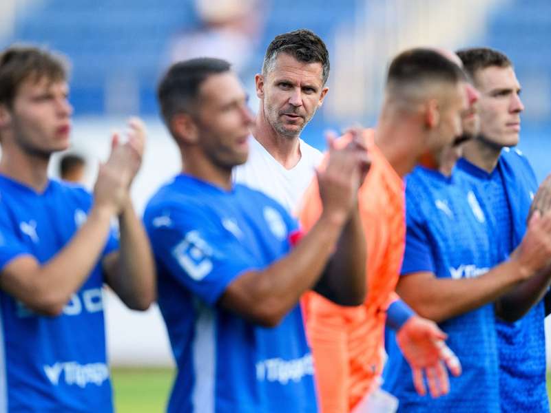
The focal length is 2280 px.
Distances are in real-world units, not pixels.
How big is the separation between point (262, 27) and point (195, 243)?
1186 inches

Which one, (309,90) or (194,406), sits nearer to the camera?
(194,406)

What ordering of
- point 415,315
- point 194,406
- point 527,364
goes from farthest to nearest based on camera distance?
point 527,364 → point 415,315 → point 194,406

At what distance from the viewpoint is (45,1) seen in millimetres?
38939

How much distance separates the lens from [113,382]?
78.9 ft

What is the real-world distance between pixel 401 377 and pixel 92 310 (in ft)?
7.67

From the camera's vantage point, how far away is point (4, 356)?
6910mm

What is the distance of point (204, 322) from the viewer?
270 inches

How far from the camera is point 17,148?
7199 mm

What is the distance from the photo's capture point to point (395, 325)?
8117mm

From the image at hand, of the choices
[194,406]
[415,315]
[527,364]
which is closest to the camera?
[194,406]

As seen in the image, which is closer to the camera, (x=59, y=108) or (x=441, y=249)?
(x=59, y=108)

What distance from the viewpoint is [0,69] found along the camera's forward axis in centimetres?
718

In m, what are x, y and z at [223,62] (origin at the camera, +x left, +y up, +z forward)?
(0.17, 0.47, 7.48)

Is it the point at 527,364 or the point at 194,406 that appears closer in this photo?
the point at 194,406

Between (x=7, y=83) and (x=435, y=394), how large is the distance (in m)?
1.92

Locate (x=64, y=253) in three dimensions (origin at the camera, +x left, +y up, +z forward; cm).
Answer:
(61, -14, 660)

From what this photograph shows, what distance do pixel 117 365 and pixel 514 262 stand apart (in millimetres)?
18345

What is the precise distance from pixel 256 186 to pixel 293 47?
66.0 inches

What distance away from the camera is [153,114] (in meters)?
31.3

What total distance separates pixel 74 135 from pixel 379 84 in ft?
22.2

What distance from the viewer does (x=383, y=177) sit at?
26.6 ft

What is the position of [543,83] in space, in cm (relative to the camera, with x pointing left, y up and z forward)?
(-390, 179, 3331)
